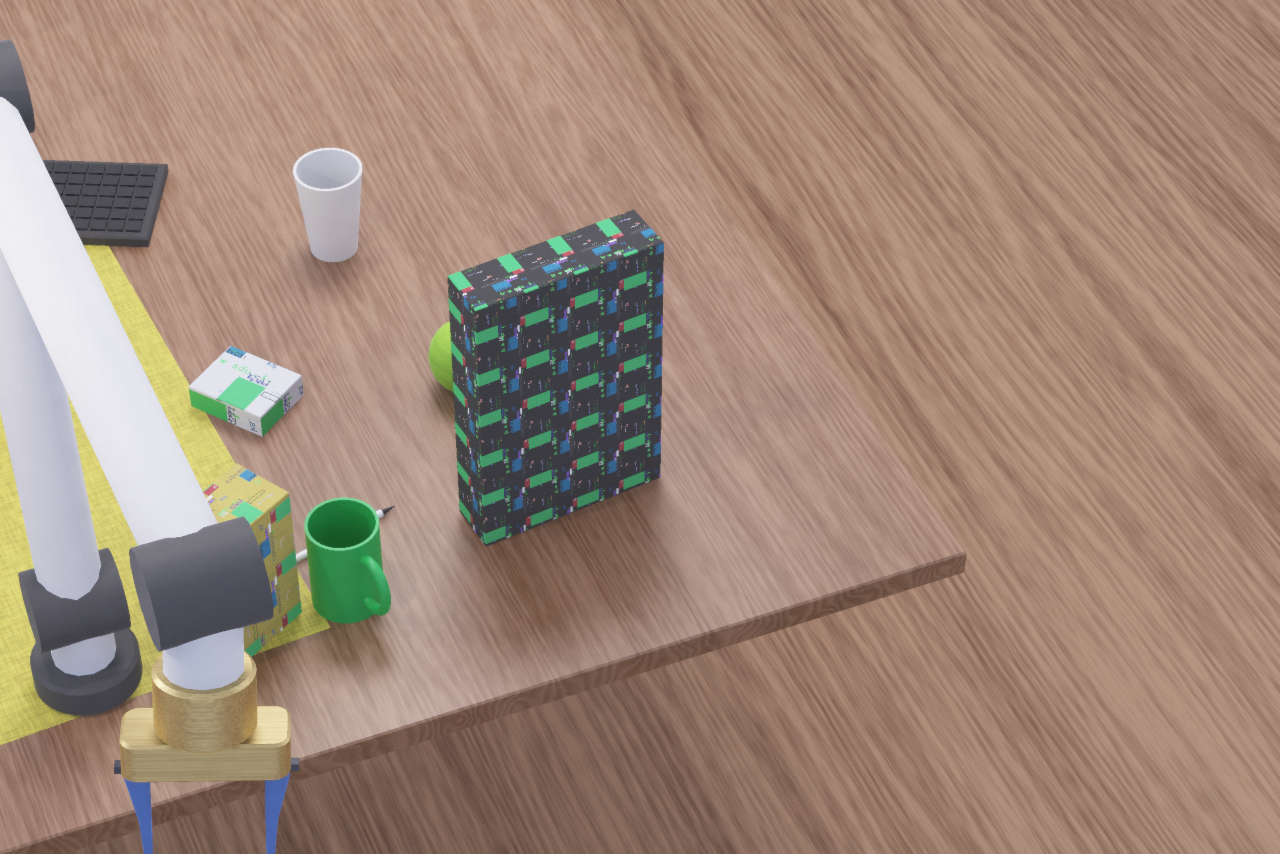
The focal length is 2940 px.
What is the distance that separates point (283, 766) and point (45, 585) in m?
0.562

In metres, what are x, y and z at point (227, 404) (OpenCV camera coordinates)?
(-0.412, -0.022, 2.938)

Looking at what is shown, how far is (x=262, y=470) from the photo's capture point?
290.7 cm

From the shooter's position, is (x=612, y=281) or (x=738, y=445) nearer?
(x=612, y=281)

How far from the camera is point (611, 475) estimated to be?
2.861 metres

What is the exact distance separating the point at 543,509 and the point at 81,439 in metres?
0.480

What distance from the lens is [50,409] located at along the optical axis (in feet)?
8.139

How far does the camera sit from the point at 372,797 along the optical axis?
3581 mm

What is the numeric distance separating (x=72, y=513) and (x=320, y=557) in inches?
10.07

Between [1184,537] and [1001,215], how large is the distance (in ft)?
2.289

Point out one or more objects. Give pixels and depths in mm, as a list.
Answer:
- box [246, 391]: 2948 mm
- cup [330, 201]: 3070 mm

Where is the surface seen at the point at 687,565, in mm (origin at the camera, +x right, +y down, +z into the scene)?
(46, 133, 2816)

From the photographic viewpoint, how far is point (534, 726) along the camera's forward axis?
366.5cm

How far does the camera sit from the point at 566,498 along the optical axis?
112.13 inches

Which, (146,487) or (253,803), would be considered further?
(253,803)

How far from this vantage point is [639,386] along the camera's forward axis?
280.1 centimetres

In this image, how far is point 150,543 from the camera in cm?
204.3

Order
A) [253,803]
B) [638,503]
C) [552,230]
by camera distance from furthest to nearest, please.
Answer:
[253,803]
[552,230]
[638,503]
